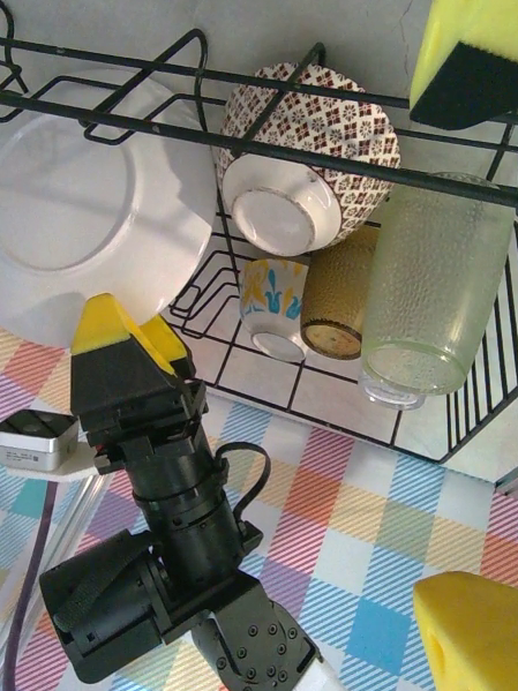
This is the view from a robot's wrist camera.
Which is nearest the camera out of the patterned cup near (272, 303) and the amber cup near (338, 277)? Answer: The amber cup.
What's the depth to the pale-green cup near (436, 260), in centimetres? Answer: 23.9 cm.
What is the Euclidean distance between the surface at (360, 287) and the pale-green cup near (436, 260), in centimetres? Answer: 7.4 cm.
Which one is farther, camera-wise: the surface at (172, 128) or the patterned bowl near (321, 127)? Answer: The patterned bowl near (321, 127).
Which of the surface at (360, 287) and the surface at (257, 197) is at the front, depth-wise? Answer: The surface at (257, 197).
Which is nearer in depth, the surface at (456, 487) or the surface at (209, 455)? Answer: The surface at (209, 455).
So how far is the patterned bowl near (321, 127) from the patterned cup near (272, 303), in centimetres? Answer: 17.6 cm.
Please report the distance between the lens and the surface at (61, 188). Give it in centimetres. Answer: 30.7 cm.
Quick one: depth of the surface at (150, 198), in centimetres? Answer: 28.5 cm.
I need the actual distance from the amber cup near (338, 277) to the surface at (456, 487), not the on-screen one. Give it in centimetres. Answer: 66.3 cm.
